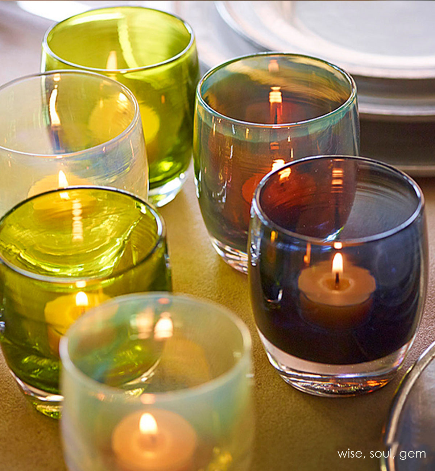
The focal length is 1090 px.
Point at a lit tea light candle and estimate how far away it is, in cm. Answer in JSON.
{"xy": [335, 293], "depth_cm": 44.6}
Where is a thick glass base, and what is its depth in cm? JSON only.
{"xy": [334, 373], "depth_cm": 46.3}
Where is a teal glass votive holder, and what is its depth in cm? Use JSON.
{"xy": [263, 133], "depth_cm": 50.8}
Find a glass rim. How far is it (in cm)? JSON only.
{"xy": [163, 394], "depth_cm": 37.5}
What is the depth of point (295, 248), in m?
0.44
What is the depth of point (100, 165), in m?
0.50
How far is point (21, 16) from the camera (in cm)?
80.7
